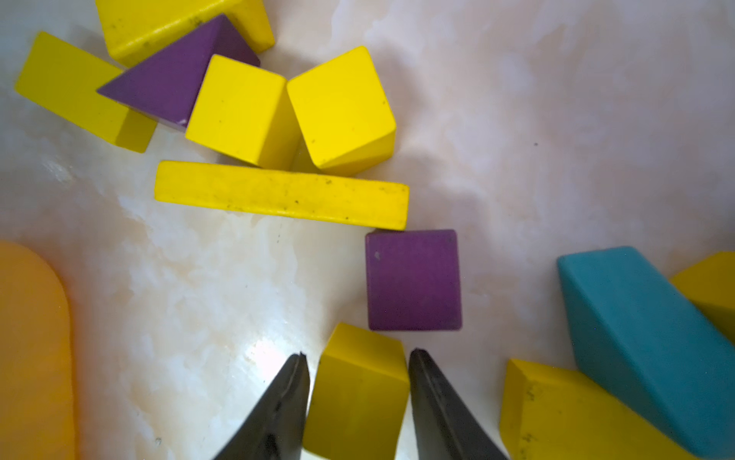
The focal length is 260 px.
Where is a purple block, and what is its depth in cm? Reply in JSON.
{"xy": [414, 296], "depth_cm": 8.1}
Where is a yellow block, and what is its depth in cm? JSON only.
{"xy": [62, 77], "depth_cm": 11.4}
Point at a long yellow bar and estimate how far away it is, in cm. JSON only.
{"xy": [343, 200], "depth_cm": 8.5}
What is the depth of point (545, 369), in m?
0.097
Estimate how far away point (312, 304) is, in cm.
11.4
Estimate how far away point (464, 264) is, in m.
0.107
